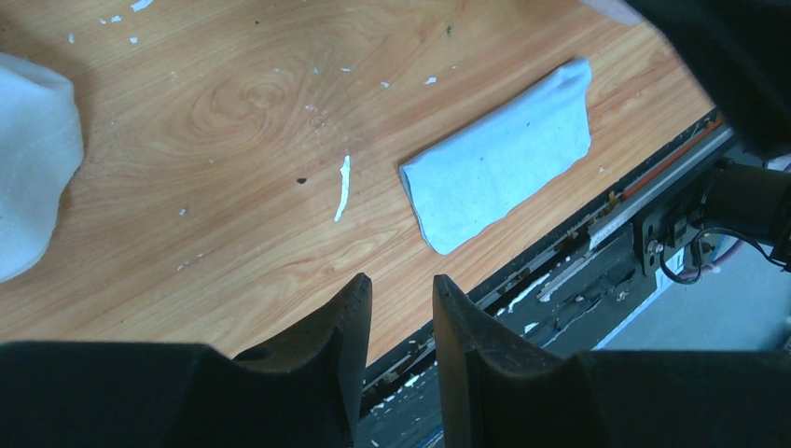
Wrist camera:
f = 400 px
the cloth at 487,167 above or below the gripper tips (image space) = Above.
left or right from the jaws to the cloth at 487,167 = Right.
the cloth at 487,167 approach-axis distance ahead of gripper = 10.3 centimetres.
